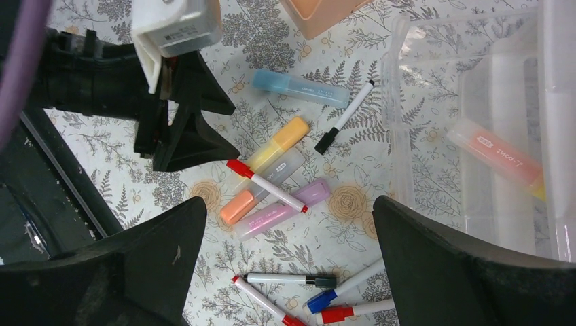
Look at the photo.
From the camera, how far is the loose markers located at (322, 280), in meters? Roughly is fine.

0.32 meters

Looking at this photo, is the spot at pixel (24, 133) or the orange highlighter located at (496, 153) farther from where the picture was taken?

the spot at pixel (24, 133)

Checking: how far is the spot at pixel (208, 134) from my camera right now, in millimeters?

255 millimeters

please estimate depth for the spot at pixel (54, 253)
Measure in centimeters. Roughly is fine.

38 centimeters

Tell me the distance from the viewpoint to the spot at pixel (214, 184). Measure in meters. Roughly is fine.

0.36 meters

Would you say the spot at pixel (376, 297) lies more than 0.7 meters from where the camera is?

no

